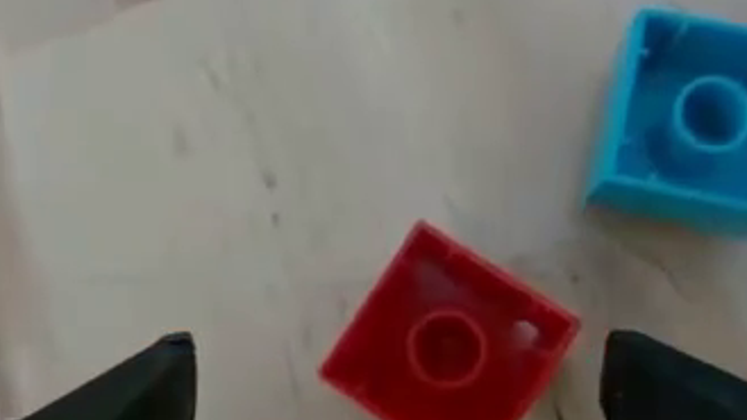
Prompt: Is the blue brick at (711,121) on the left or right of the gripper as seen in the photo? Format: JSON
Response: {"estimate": "right"}

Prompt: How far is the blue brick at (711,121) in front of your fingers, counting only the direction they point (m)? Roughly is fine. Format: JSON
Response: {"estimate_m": 0.03}

